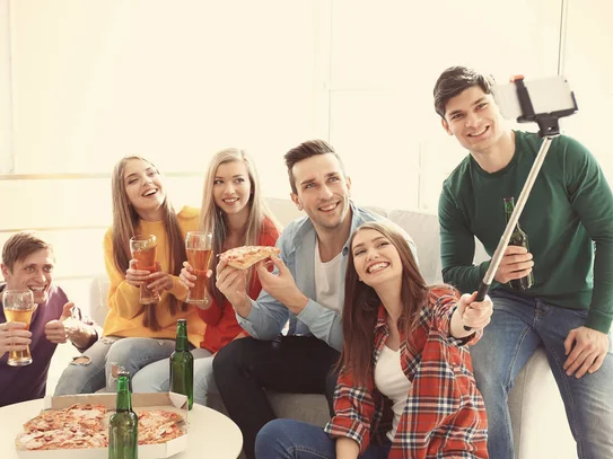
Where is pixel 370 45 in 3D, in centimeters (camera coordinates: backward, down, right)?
(-518, -117, 41)

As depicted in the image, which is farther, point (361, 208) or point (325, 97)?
point (325, 97)

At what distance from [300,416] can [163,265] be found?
0.85 m

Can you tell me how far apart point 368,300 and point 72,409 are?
891 millimetres

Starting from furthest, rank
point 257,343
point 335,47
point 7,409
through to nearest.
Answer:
1. point 335,47
2. point 257,343
3. point 7,409

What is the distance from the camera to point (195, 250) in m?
2.74

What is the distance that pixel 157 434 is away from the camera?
6.55ft

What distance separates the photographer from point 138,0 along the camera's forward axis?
16.6ft

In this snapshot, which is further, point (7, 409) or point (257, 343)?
point (257, 343)

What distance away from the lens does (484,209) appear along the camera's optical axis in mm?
2576

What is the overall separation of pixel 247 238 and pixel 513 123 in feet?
5.80

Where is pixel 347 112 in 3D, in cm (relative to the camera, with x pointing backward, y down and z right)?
(-538, -78, 27)

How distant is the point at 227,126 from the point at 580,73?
253 centimetres

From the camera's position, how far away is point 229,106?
5444 millimetres

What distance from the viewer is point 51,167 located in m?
4.90

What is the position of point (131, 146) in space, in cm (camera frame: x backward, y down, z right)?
(-512, -53, -111)

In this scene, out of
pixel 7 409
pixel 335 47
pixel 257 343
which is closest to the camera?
pixel 7 409

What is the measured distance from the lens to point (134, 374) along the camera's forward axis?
296 cm

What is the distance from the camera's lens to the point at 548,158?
96.5 inches

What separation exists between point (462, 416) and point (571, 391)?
436mm

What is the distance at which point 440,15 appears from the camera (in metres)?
4.70

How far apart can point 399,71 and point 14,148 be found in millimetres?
2367

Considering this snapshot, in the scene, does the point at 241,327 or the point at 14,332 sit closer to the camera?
the point at 14,332
